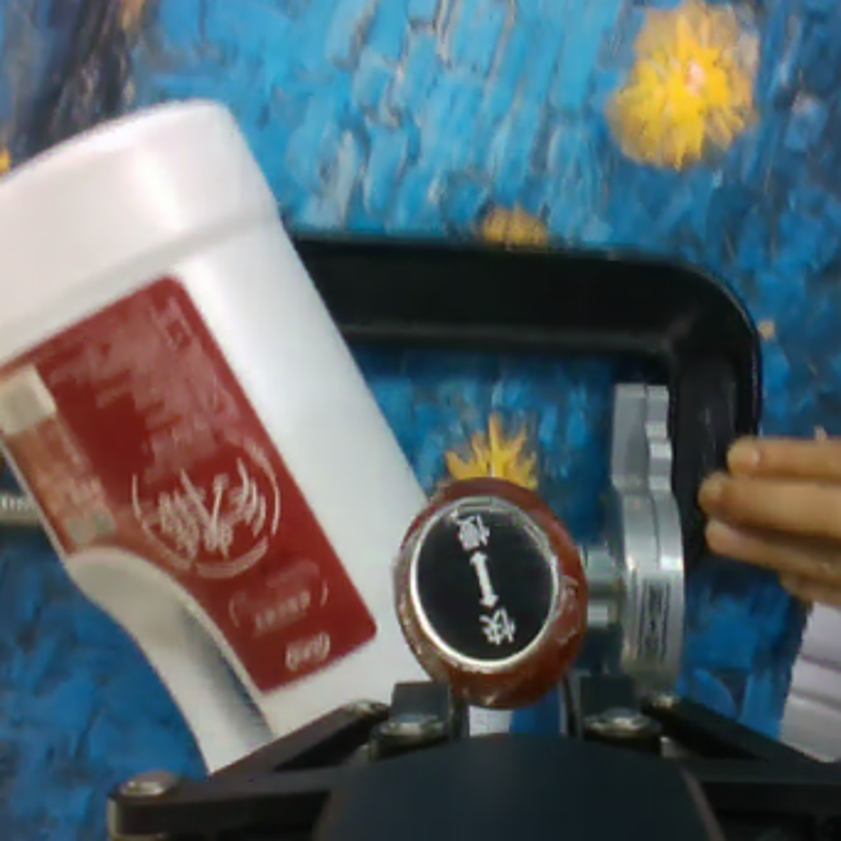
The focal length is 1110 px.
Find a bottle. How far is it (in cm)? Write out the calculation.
Position in the image: (104, 286)
Edge pixels: (45, 526), (345, 348)
Apparent size = sqrt((345 - 45)^2 + (526 - 348)^2) = 349 px
True size: about 11.9 cm
Distance from the camera = focal length * true size / apparent size = 1110 * 11.9 / 349 = 37.8 cm
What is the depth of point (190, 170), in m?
0.359
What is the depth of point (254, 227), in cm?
37.3
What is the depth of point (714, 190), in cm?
46.6
